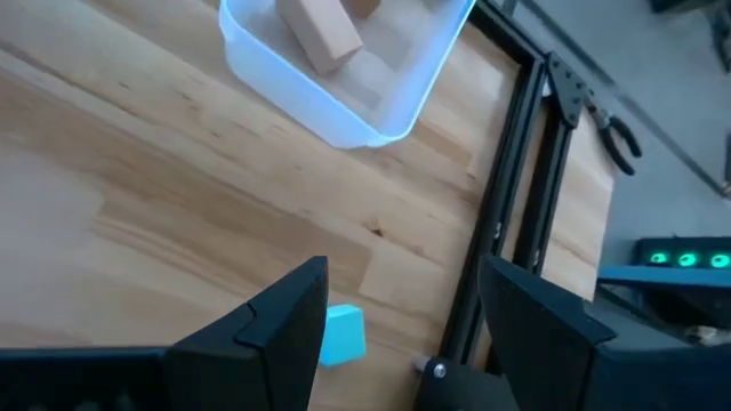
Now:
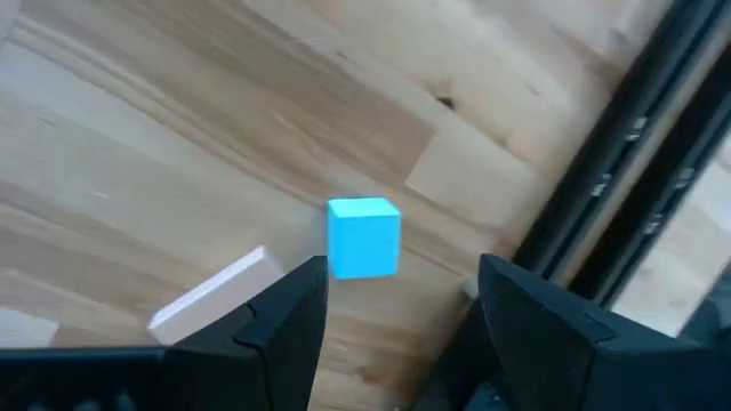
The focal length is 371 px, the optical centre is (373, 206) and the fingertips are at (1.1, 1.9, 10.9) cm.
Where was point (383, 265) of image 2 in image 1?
[356, 348]
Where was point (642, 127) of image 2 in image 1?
[500, 228]
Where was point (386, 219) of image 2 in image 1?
[353, 315]
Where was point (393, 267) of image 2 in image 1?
[363, 349]
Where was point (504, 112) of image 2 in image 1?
[415, 232]
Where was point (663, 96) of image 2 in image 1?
[506, 207]
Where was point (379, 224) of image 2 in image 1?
[349, 319]
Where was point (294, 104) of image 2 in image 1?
[278, 247]
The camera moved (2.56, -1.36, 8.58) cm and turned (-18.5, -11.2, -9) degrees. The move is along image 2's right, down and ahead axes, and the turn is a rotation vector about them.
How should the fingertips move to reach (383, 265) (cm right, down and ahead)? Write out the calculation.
Match in image 1: (356, 348)
Lens distortion: small
With the camera's turn undone = (356, 348) rotated by (18.5, 11.2, 9) degrees = (416, 224)
Shift in y = 224 - 265 = -41 px
Pixels from centre = 224 - 206 = 18 px
Depth = (focal length × move down - pixels from centre × move ahead) / shift = (371 × (-1.36) - 18 × 8.58) / (-41) = (-504.56 - 154.44) / (-41) = -659 / (-41) = 16.1 cm
Right of the camera = (x - centre x) × depth / focal length = (383 - 373) × 16.1 / 371 = 0.4 cm
Down from the camera = (y - centre y) × depth / focal length = (265 - 206) × 16.1 / 371 = 2.6 cm
Offset = (right, down, depth) - fingertips = (0.4, 2.6, 16.1) - (1.1, 1.9, 10.9) = (-0.7, 0.7, 5.2) cm
Between the fingers? no
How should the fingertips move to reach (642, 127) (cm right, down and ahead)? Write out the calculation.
Match in image 1: (500, 228)
Lens distortion: small
With the camera's turn undone = (500, 228) rotated by (18.5, 11.2, 9) degrees = (597, 131)
Shift in x = 597 - 642 = -45 px
Pixels from centre = 597 - 373 = 224 px
Depth = (focal length × move right - pixels from centre × move ahead) / shift = (371 × 2.56 - 224 × 8.58) / (-45) = (949.76 - 1921.92) / (-45) = -972.16 / (-45) = 21.6 cm
Right of the camera ≈ 15.9 cm
Down from the camera ≈ -4.7 cm
Offset = (right, down, depth) - fingertips = (15.9, -4.7, 21.6) - (1.1, 1.9, 10.9) = (14.8, -6.6, 10.7) cm
Between the fingers? no
